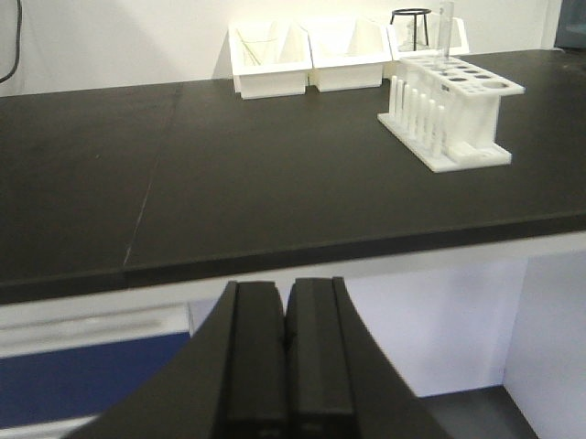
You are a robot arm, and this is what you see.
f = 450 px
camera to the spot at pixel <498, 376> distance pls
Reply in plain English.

It's 115.4 centimetres away.

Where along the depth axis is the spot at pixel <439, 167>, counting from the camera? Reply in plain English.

About 56.6 centimetres.

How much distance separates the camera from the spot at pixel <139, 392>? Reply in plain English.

The camera is 7.6 centimetres from the spot at pixel <139, 392>.

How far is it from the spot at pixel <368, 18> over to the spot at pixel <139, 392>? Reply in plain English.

Just about 109.8 centimetres.

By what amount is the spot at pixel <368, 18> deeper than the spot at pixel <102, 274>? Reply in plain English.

It's 62.2 centimetres farther away.

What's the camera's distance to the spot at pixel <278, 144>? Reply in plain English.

That's 69.3 centimetres.

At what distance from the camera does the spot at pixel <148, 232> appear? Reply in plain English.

48.7 centimetres.

